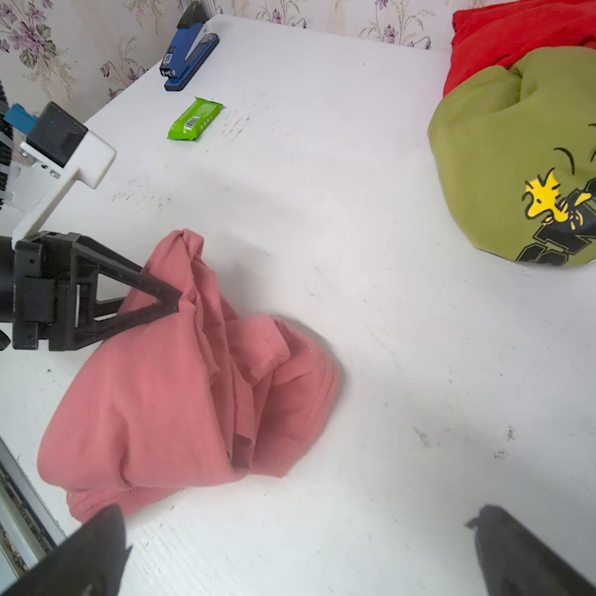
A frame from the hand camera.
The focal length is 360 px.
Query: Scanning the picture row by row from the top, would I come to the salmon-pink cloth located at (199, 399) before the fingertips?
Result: yes
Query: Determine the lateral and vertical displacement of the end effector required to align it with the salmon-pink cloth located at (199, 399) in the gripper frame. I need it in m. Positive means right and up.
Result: (-0.062, -0.064)
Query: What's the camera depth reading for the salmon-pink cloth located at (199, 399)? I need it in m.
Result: 0.236
